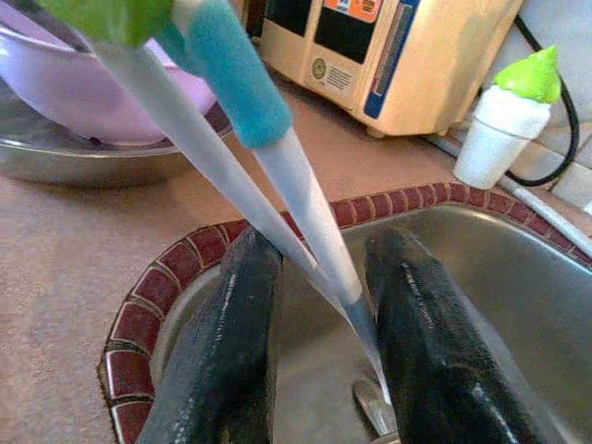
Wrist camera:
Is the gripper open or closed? It looks partly open.
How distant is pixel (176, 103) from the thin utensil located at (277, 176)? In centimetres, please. 2.1
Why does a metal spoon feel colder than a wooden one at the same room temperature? Metal conducts heat away from your hand faster than wood does.
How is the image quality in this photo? The image is somewhat grainy and soft, though the scene is bright enough to make out.
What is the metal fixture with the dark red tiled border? It is a metal sink set into a countertop.
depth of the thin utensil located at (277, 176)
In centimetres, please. 6.7
